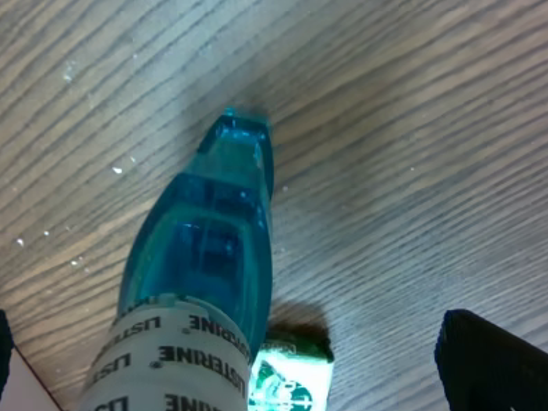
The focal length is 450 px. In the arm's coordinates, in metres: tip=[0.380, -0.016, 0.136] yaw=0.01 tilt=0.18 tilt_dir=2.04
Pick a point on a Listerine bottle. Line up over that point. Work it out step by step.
Listerine bottle: at (176, 356)
Spot straight below the gripper: (216, 334)
Offset right in the image ~ -0.006 m
Offset up in the image ~ 0.006 m (measured parallel to the ground, though from here the point appears below the landing spot)
Image right, in the arm's axes = (cos(yaw), sin(yaw)) = (cos(0.01), sin(0.01)) = (1.000, 0.010)
Image up, in the arm's axes = (-sin(yaw), cos(yaw)) = (-0.010, 1.000)
Move = offset right * image right + offset up * image up = -0.006 * (1.000, 0.010) + 0.006 * (-0.010, 1.000) = (-0.006, 0.006) m
New position = tip + move = (0.380, -0.016) + (-0.006, 0.006) = (0.374, -0.010) m
Distance to move = sqrt((-0.006)**2 + 0.006**2) = 0.008 m
Already lined up (within 0.02 m)? 0.008 < 0.02, so yes
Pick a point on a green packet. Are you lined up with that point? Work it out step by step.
Green packet: at (291, 378)
Spot straight below the gripper: (216, 334)
Offset right in the image ~ 0.029 m
Offset up in the image ~ -0.108 m
Image right, in the arm's axes = (cos(yaw), sin(yaw)) = (cos(0.01), sin(0.01)) = (1.000, 0.010)
Image up, in the arm's axes = (-sin(yaw), cos(yaw)) = (-0.010, 1.000)
Move = offset right * image right + offset up * image up = 0.029 * (1.000, 0.010) + (-0.108) * (-0.010, 1.000) = (0.030, -0.108) m
New position = tip + move = (0.380, -0.016) + (0.030, -0.108) = (0.410, -0.124) m
Distance to move = sqrt(0.030**2 + (-0.108)**2) = 0.112 m
Lined up (within 0.02 m)? 0.112 >= 0.02, so no
